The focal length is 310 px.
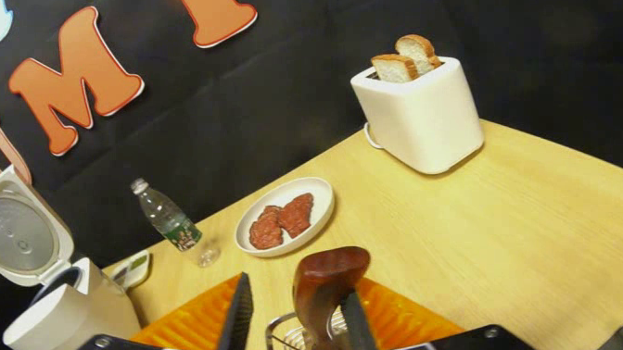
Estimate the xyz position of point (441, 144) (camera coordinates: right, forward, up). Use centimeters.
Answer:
(17.5, 36.9, 4.1)

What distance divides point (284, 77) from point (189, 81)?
0.735 feet

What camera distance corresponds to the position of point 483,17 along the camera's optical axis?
20.77 inches

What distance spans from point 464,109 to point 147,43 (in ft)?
2.206

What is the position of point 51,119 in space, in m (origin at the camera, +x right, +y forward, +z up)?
(-0.707, 0.565, 0.147)

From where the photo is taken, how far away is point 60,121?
22.69 inches

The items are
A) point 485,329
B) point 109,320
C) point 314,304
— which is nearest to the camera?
point 485,329

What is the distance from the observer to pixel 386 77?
1.343 ft

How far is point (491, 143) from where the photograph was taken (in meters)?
0.395

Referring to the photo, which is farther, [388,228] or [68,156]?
[68,156]

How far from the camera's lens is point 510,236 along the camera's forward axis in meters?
0.260

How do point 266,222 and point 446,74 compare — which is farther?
point 266,222

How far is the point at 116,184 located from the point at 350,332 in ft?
2.637

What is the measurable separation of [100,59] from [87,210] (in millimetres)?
502

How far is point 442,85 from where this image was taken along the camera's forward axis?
329 millimetres

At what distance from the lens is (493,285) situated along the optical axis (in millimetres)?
227

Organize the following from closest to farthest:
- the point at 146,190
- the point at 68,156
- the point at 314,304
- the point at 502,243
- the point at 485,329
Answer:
the point at 485,329, the point at 314,304, the point at 502,243, the point at 146,190, the point at 68,156

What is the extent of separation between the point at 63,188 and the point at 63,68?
1.316ft

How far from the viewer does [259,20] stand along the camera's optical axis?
0.582 m

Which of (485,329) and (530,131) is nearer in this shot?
(485,329)

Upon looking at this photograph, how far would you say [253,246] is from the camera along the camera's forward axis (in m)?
0.492

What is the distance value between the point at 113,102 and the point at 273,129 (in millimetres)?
416

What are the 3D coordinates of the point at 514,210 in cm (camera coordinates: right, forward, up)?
(23.3, 28.1, -5.3)
